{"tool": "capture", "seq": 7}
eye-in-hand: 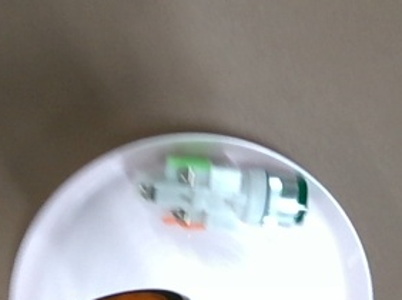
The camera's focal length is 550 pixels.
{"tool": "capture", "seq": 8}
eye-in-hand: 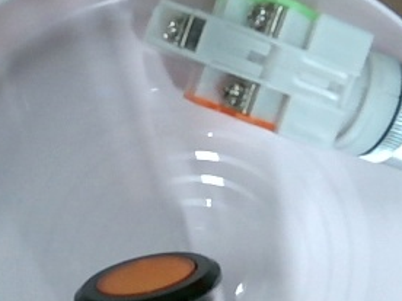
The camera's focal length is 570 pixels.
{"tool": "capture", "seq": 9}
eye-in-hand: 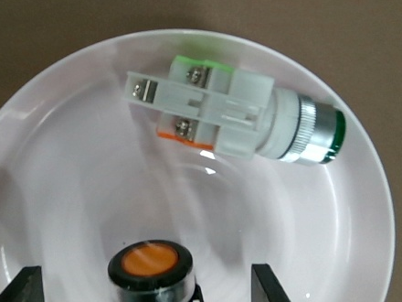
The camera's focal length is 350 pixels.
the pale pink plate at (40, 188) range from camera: 5.8 inches
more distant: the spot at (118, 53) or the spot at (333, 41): The spot at (333, 41)
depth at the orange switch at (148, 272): 5.3 inches
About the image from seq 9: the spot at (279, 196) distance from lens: 6.5 inches
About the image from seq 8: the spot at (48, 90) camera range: 6.0 inches
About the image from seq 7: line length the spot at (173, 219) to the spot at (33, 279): 3.3 inches
